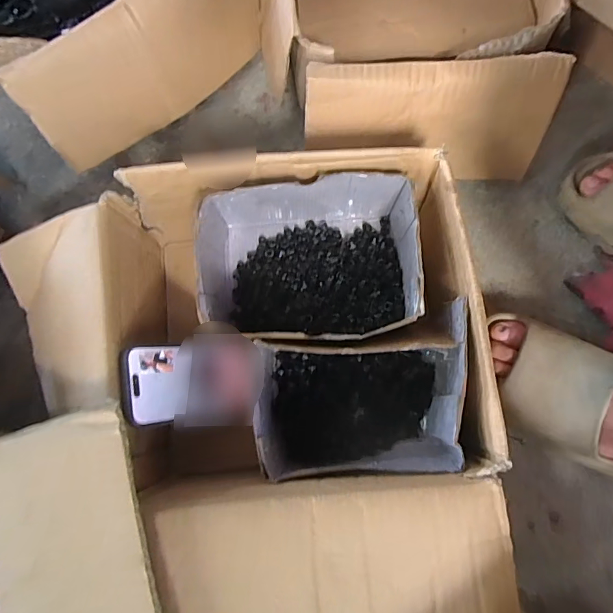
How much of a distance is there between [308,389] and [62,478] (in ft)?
0.790

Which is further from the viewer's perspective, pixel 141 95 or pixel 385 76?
pixel 141 95

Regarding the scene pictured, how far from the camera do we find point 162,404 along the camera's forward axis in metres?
0.391

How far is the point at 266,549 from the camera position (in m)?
0.336

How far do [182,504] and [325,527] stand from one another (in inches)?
4.49

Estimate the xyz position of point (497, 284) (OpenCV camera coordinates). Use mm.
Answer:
(224, -25, 516)

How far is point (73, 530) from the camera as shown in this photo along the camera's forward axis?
0.323 meters

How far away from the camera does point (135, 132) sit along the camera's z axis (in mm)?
541

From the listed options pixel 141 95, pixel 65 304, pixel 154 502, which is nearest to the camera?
pixel 154 502

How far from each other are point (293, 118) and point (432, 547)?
497mm

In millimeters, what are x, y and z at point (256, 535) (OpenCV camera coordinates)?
(-39, 177, 339)

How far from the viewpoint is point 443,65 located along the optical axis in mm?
428

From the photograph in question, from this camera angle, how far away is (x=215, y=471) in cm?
45.8

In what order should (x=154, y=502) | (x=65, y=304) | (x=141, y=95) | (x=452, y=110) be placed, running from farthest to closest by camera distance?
(x=141, y=95) > (x=452, y=110) > (x=65, y=304) > (x=154, y=502)

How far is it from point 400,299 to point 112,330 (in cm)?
27.9

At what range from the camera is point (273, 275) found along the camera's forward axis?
1.605 ft

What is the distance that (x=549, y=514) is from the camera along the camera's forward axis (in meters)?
0.464

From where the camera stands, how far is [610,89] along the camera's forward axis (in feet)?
1.865

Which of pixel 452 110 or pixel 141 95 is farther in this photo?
pixel 141 95

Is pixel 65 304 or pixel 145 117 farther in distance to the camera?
pixel 145 117

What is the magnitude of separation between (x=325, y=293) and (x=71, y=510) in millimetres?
298

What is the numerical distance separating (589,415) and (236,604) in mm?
347

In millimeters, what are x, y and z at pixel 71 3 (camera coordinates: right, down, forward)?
(-258, -332, 483)
